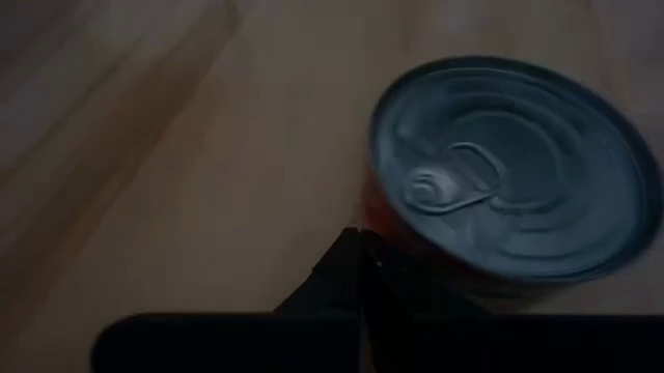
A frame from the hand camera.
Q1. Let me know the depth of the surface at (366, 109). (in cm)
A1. 15.8 centimetres.

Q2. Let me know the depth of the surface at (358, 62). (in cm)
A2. 17.7 centimetres.

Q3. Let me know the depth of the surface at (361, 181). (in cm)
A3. 13.6 centimetres.

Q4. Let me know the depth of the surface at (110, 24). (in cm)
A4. 19.9 centimetres.

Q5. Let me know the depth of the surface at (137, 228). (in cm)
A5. 12.3 centimetres.

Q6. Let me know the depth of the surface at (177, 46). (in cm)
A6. 18.7 centimetres.

